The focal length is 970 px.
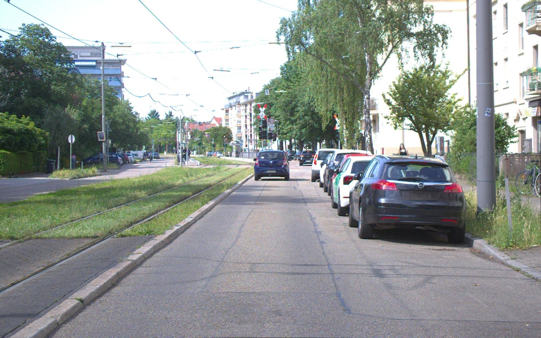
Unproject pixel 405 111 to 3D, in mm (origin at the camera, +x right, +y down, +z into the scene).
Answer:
(8664, -3414, 61072)

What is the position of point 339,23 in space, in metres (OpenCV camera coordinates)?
(3.21, -6.40, 43.87)

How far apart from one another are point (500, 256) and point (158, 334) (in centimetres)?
785

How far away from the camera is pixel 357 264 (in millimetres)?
12913

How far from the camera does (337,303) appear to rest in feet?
32.1

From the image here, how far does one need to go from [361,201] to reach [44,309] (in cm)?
1092

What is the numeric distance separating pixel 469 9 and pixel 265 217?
51.2 m

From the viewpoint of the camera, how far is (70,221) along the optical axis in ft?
61.1

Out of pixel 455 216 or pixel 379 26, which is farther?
pixel 379 26

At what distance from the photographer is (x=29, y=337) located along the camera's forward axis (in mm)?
7540

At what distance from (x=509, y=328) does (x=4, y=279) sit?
19.0ft

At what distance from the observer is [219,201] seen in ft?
81.9

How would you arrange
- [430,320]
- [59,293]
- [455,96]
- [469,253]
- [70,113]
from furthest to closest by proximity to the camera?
1. [70,113]
2. [455,96]
3. [469,253]
4. [59,293]
5. [430,320]

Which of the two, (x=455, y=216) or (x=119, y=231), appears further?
(x=119, y=231)

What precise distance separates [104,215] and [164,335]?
12.5 metres

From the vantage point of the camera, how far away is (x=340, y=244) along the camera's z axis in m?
15.6

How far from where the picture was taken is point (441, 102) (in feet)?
203

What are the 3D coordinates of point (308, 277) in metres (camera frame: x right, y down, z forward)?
(0.47, 1.34, 11.64)

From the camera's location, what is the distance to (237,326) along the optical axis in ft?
27.6

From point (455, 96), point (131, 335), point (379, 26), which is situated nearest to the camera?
point (131, 335)

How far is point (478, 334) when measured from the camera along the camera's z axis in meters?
8.29

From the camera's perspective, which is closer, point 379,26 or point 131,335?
point 131,335

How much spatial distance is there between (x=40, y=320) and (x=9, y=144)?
54808 millimetres
